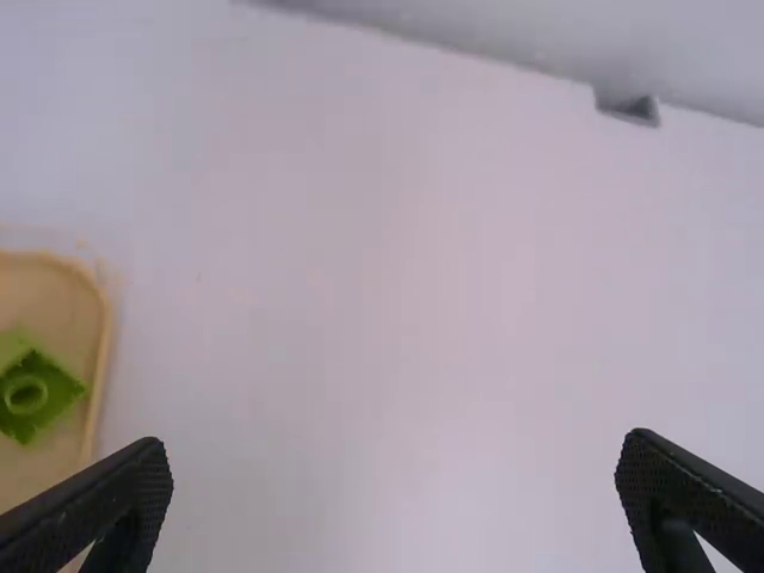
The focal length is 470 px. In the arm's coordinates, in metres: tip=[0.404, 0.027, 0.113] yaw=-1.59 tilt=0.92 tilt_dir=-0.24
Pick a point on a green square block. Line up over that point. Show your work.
Green square block: at (36, 395)
Where the gripper would land: (308, 486)
Gap right in the picture ≈ -0.119 m
Gap up in the picture ≈ 0.033 m
Picture right, in the arm's axes = (cos(yaw), sin(yaw)) = (cos(-1.59), sin(-1.59)) = (-0.019, -1.000)
Picture up, in the arm's axes = (-sin(yaw), cos(yaw)) = (1.000, -0.019)
Move = gap right × picture right + gap up × picture up = -0.119 × (-0.019, -1.000) + 0.033 × (1.000, -0.019) = (0.035, 0.118) m
Target = tip + move = (0.404, 0.027) + (0.035, 0.118) = (0.439, 0.145) m
Distance to move = √(0.035² + 0.118²) = 0.123 m
Lined up before moving (within 0.02 m)? 0.123 ≥ 0.02, so no
